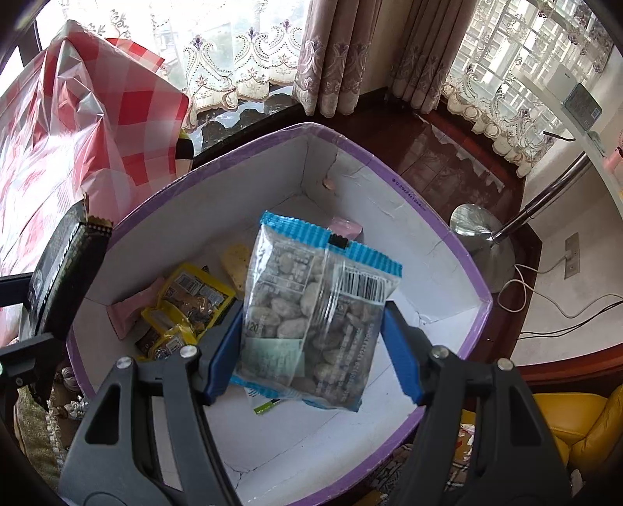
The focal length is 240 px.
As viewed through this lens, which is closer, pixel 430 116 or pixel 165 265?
pixel 165 265

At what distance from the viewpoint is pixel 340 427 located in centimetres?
19.6

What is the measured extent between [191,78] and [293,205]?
826 mm

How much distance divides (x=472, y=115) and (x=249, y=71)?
1.268 m

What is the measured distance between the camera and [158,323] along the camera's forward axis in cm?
19.7

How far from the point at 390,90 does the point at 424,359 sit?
159.2cm

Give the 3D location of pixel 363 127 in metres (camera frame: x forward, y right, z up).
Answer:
(1.242, 0.279, 0.659)

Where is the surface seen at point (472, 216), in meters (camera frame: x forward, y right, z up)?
(1.000, 0.777, 0.131)

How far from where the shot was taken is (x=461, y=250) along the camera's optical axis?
0.587 feet

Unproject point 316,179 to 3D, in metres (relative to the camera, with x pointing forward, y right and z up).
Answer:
(0.281, 0.001, 0.076)

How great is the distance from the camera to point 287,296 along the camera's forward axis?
0.354 ft

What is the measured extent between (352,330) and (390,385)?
0.155 m

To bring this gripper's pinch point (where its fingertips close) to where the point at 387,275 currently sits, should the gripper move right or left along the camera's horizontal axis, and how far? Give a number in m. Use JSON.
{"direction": "right", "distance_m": 0.037}

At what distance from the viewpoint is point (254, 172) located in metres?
0.224

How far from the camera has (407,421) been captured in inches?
4.95

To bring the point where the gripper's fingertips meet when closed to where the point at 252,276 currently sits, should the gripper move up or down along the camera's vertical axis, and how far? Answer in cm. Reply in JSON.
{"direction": "up", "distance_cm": 2.1}

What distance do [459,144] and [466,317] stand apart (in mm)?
1604

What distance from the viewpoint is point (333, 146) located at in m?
0.225

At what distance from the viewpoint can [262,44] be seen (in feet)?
2.209

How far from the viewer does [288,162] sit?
0.812ft

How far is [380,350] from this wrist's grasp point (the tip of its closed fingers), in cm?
15.9

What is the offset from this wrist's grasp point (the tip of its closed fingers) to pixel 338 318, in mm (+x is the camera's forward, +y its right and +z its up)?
(-22, 10, 1)

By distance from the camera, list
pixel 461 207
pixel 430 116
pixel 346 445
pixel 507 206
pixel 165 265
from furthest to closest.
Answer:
pixel 430 116 > pixel 507 206 > pixel 461 207 > pixel 165 265 > pixel 346 445

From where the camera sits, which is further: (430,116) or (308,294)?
(430,116)

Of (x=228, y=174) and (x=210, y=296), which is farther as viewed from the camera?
(x=210, y=296)

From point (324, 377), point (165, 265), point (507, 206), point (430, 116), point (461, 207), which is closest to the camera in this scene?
point (324, 377)

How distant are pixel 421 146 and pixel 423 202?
1.341 meters
